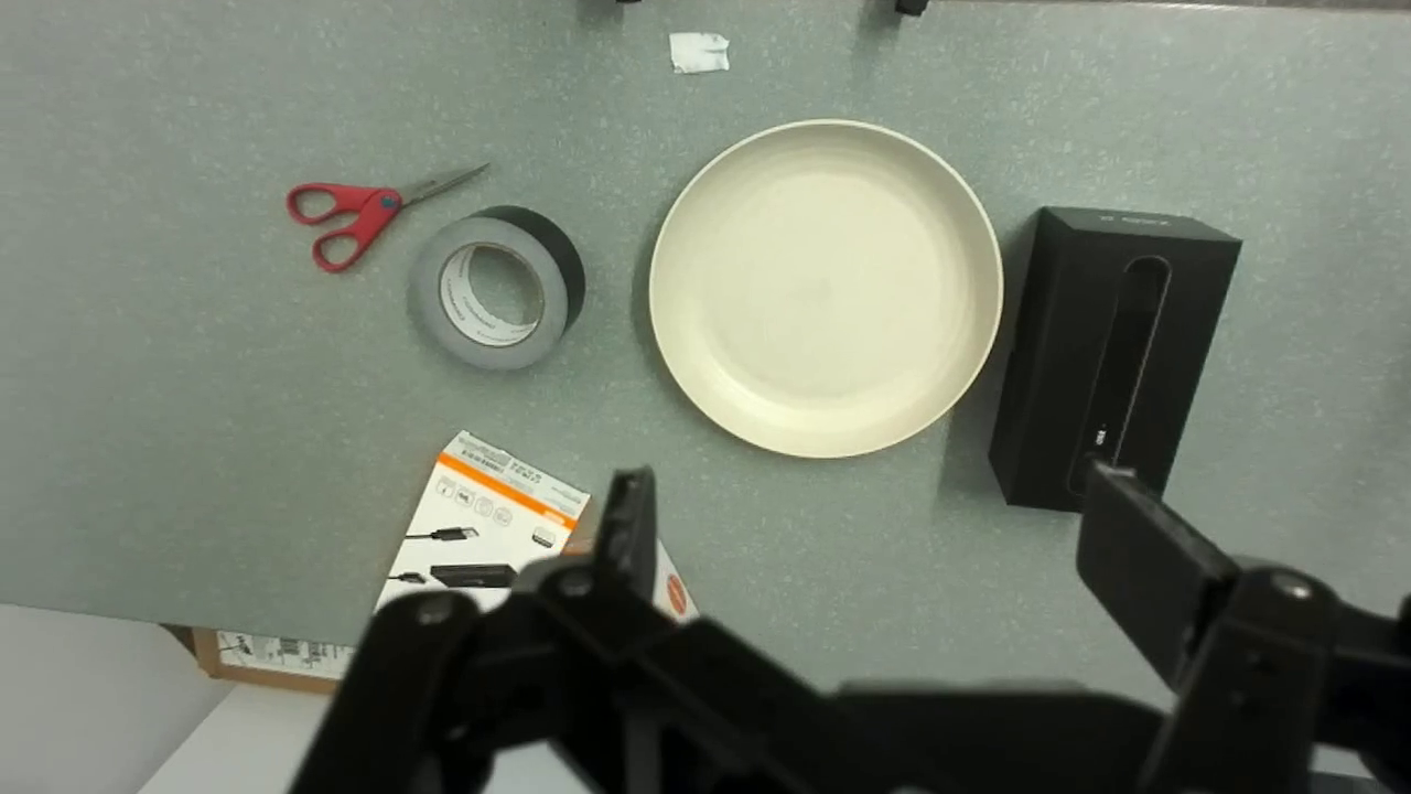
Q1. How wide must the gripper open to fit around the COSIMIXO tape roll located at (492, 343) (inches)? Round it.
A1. about 5in

